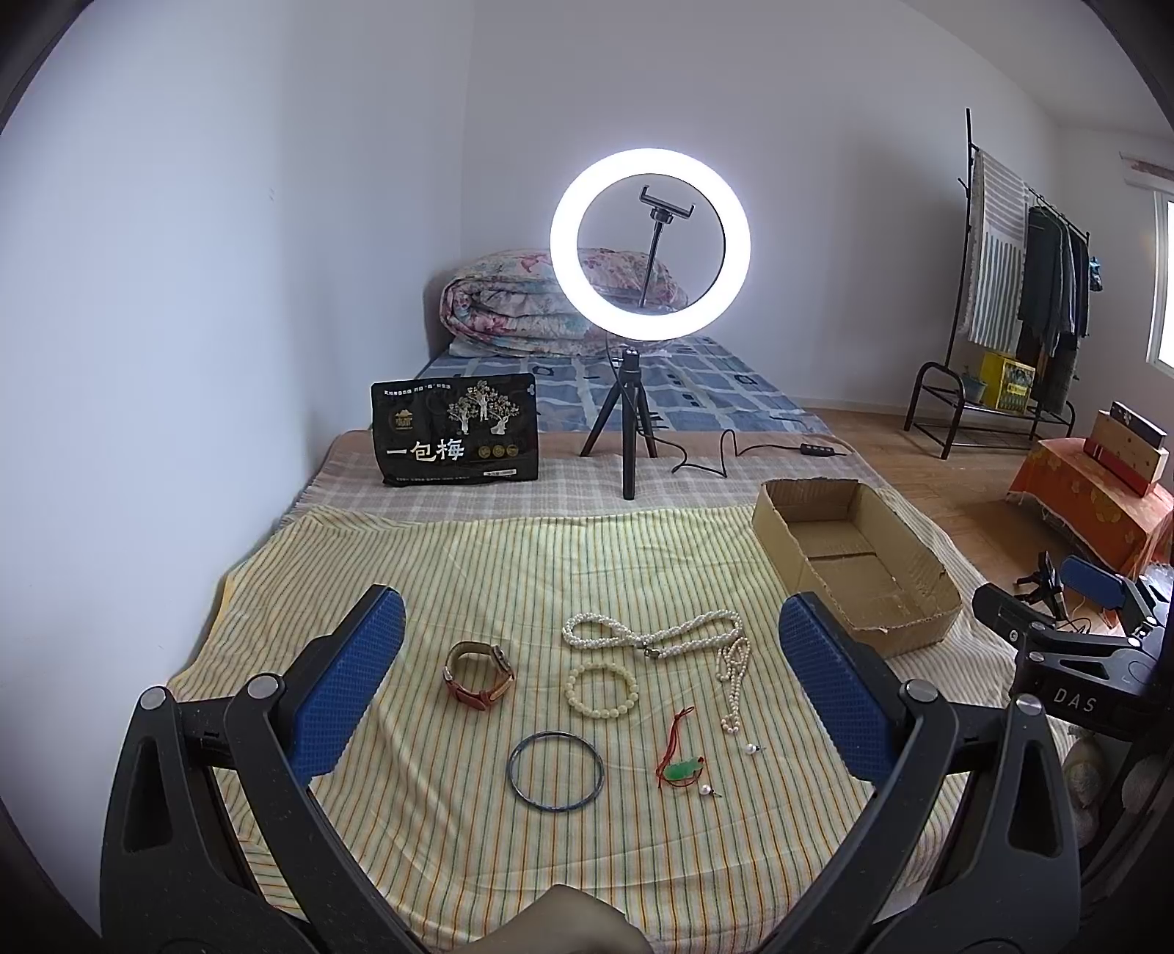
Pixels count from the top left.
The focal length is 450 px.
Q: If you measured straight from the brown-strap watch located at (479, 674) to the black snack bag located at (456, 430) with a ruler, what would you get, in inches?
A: ~13.9 inches
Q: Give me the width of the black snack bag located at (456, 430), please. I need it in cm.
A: ~14.7 centimeters
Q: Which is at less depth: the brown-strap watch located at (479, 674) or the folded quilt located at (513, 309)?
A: the brown-strap watch
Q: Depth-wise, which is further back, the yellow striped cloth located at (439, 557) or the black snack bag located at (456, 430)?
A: the black snack bag
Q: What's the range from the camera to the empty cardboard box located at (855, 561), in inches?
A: ~18.9 inches
